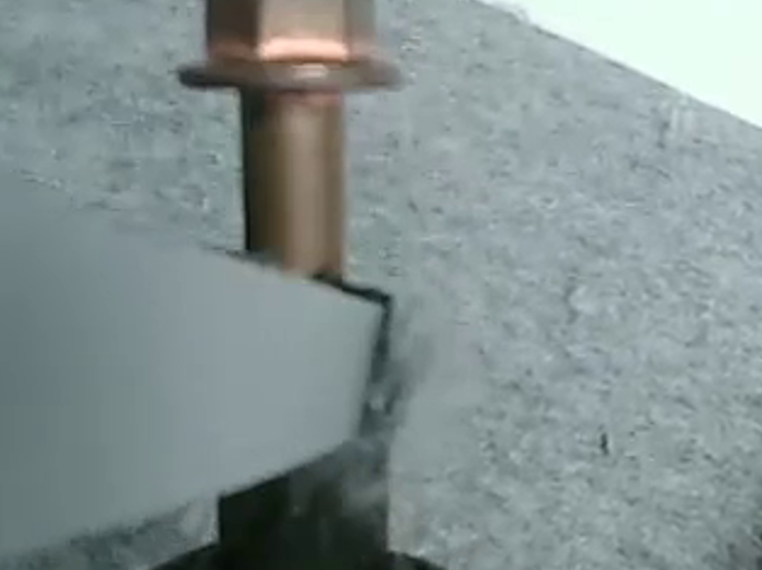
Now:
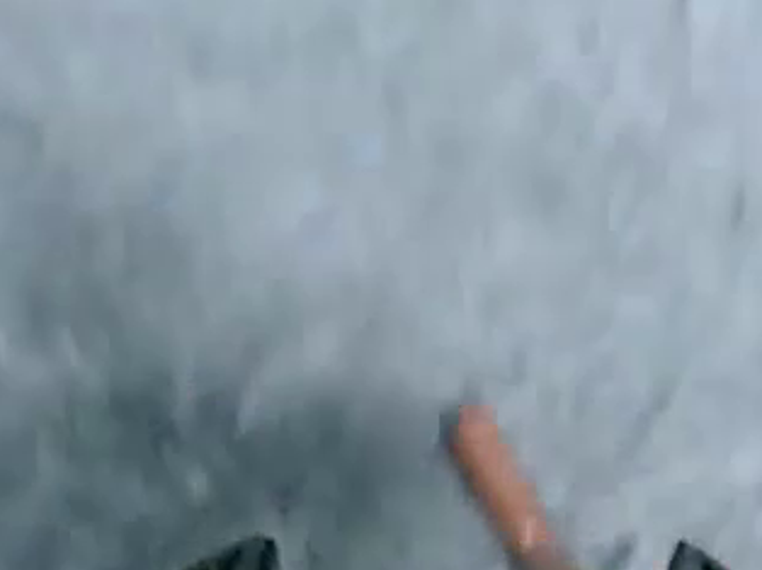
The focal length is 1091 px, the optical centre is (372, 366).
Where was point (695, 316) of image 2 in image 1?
[564, 517]
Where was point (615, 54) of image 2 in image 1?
[511, 325]
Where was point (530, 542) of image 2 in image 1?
out of view
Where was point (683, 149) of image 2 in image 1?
[561, 397]
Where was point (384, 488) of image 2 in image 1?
out of view
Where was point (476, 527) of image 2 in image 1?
out of view
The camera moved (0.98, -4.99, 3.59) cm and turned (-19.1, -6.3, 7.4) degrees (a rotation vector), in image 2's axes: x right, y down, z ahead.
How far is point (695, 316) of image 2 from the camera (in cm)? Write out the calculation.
In image 1: (564, 517)
Lens distortion: small
Corrected for the turn = (564, 517) rotated by (19.1, 6.3, -7.4) degrees = (690, 114)
Shift in y = 114 - 316 = -202 px
Pixels from centre = 114 - 366 = -252 px
Depth = (focal length × move down - pixels from centre × move ahead) / shift = (1091 × (-4.99) - (-252) × 3.59) / (-202) = (-5444.09 - (-904.68)) / (-202) = -4539.41 / (-202) = 22.5 cm
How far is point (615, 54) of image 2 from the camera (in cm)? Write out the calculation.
In image 1: (511, 325)
Lens distortion: small
Corrected for the turn = (511, 325) rotated by (19.1, 6.3, -7.4) degrees = (619, -91)
Shift in y = -91 - 54 = -145 px
Pixels from centre = -91 - 366 = -457 px
Depth = (focal length × move down - pixels from centre × move ahead) / shift = (1091 × (-4.99) - (-457) × 3.59) / (-145) = (-5444.09 - (-1640.63)) / (-145) = -3803.46 / (-145) = 26.2 cm
